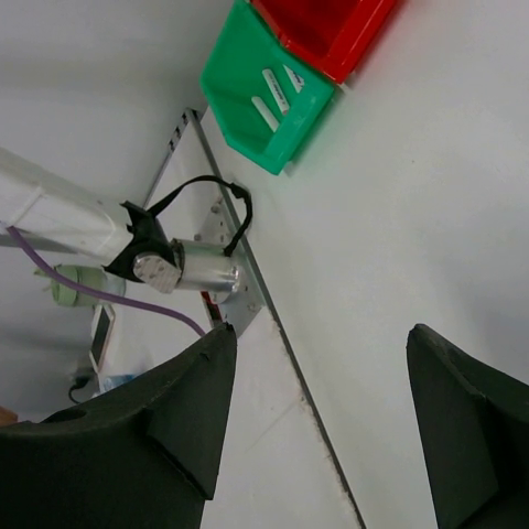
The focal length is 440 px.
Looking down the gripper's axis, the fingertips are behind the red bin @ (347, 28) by 37 centimeters.
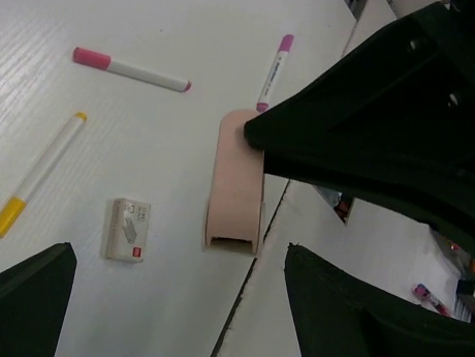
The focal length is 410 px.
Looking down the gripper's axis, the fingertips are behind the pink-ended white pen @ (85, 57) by 25 centimeters.
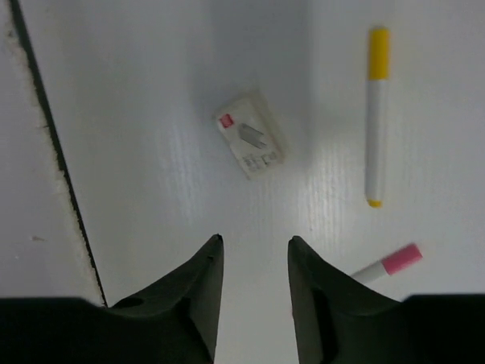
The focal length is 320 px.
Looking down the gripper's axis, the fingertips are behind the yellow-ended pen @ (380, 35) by 13 centimeters.
